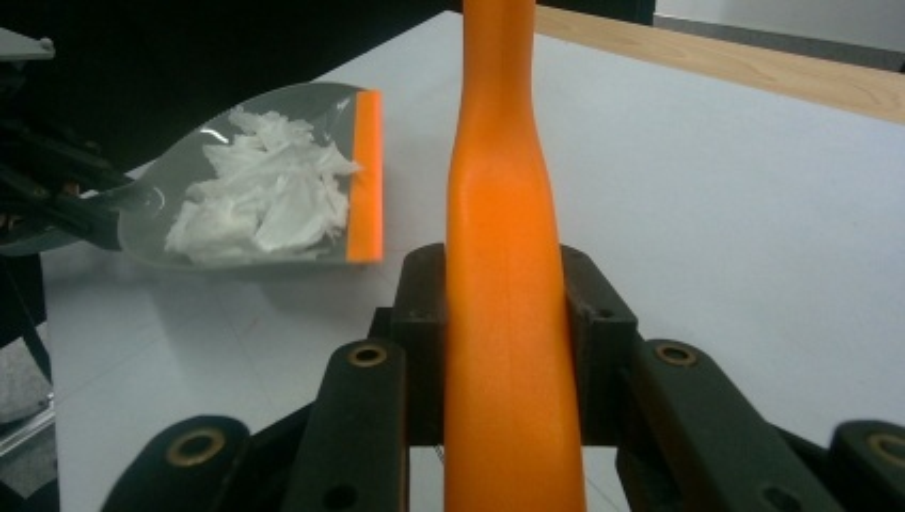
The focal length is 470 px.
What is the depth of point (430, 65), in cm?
47.9
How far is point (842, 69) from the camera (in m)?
0.372
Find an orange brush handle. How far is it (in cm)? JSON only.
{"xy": [511, 432], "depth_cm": 7.2}
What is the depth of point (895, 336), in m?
0.204
